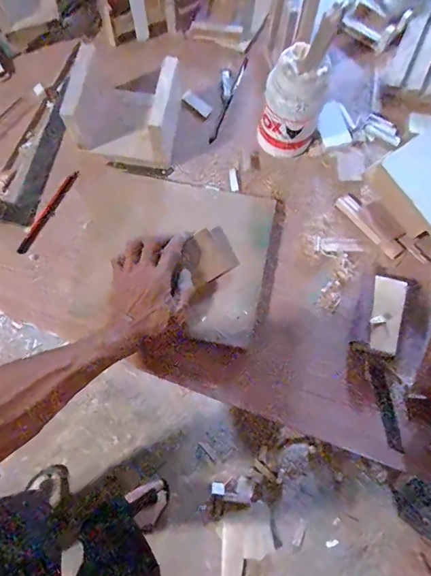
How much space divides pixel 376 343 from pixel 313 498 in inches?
32.46

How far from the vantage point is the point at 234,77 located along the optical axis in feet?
2.048

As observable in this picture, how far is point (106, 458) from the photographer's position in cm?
114.4

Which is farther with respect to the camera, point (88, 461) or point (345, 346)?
point (88, 461)

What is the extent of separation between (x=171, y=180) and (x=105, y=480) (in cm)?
92.3

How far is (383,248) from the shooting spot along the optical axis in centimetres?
54.6

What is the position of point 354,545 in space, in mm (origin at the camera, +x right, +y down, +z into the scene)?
(376, 695, 1067)

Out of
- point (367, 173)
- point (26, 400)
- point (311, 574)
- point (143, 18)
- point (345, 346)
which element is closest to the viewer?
point (26, 400)

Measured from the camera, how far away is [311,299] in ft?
1.722

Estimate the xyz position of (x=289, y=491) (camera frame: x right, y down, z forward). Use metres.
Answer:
(0.213, 0.583, 1.128)

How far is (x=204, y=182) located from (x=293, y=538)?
1036mm

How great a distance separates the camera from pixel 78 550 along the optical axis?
976 mm

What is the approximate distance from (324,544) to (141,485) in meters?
0.534

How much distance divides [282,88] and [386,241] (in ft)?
0.809

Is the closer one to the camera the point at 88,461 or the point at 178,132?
the point at 178,132

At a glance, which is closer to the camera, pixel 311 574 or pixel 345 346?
pixel 345 346

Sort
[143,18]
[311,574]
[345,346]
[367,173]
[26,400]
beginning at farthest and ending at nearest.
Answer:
[311,574], [143,18], [367,173], [345,346], [26,400]

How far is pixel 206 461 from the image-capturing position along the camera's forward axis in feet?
3.788

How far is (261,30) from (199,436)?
39.56 inches

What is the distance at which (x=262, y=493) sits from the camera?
1142 mm

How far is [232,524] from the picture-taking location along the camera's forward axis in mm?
1133

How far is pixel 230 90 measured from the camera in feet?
2.023

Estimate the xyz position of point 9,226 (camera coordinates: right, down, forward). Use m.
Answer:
(-0.282, -0.084, 0.539)
